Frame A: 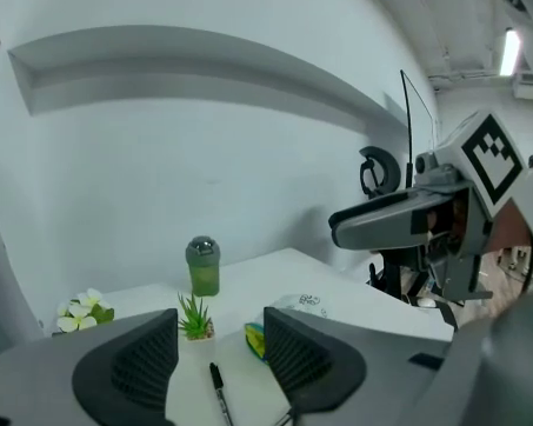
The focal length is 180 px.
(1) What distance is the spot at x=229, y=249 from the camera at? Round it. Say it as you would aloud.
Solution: Sixty-nine centimetres.
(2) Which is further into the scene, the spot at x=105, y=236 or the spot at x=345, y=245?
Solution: The spot at x=105, y=236.
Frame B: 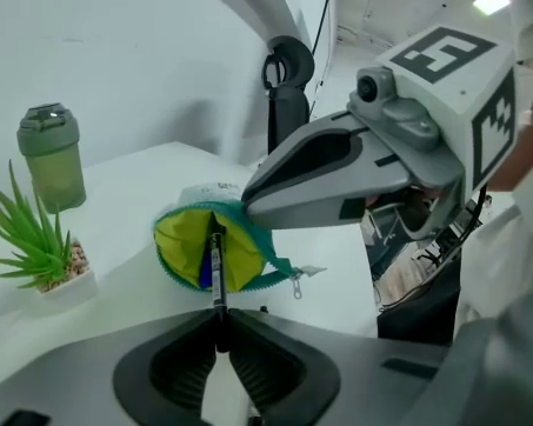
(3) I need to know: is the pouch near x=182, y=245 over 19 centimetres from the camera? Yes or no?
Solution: No.
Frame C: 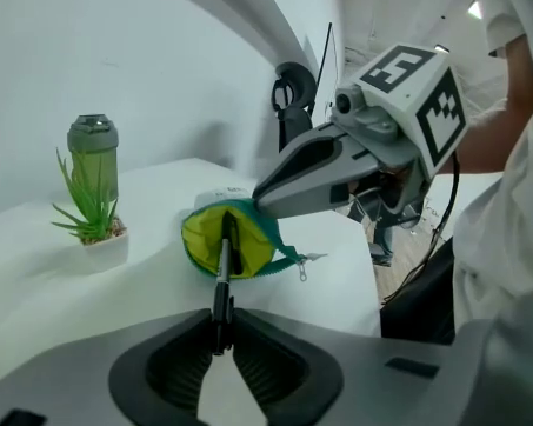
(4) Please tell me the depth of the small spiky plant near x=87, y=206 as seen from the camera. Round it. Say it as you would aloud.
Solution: Eleven centimetres.
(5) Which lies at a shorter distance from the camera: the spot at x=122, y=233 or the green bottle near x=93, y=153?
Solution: The spot at x=122, y=233.
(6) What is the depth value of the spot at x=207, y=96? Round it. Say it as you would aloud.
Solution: Sixty-five centimetres.
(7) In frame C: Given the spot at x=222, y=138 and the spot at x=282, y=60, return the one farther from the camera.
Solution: The spot at x=282, y=60.
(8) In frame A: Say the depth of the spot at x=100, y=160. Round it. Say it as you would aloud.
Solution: Thirty-seven centimetres.
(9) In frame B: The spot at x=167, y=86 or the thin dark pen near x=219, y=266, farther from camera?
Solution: The spot at x=167, y=86.
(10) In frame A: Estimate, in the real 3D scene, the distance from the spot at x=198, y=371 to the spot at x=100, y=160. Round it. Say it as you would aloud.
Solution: Sixty centimetres.
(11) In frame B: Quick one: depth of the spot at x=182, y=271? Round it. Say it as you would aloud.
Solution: Thirteen centimetres.
